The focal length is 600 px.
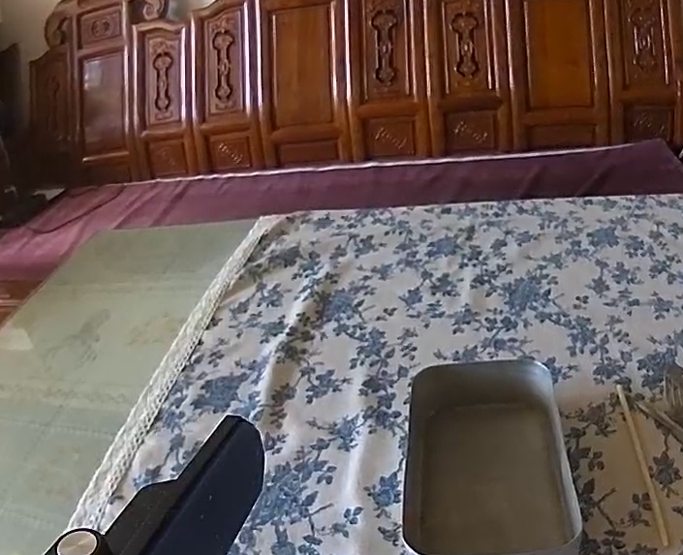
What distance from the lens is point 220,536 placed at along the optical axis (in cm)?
10.5

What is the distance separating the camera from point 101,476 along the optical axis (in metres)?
0.547

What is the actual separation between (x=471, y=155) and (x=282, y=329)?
97.1 centimetres

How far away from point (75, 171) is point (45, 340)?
4.146 feet

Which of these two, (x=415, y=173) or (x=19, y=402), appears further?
(x=415, y=173)

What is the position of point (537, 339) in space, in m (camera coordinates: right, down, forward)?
(0.209, 0.069, 0.617)

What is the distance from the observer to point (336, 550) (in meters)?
0.430

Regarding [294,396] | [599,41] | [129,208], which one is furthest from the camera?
[129,208]

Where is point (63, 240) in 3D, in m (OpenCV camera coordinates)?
(-0.741, -0.085, 1.446)

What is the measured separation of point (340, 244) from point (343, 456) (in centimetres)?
43.2

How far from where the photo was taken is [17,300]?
1408mm

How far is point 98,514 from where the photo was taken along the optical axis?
0.499m

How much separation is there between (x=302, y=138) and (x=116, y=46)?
73.4 cm

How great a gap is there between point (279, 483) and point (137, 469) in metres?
0.155

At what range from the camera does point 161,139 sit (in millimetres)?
1775

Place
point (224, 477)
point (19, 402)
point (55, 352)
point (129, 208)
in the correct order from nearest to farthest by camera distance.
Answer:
point (224, 477), point (19, 402), point (55, 352), point (129, 208)

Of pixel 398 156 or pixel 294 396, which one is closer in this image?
pixel 294 396

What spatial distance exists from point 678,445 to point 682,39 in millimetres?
1329

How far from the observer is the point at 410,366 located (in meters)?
0.621

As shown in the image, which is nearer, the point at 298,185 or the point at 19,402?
the point at 19,402

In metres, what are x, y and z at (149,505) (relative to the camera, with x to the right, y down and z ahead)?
(-0.035, 0.038, 0.094)

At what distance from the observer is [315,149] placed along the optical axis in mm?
1659

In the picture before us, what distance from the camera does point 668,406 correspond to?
48.3cm
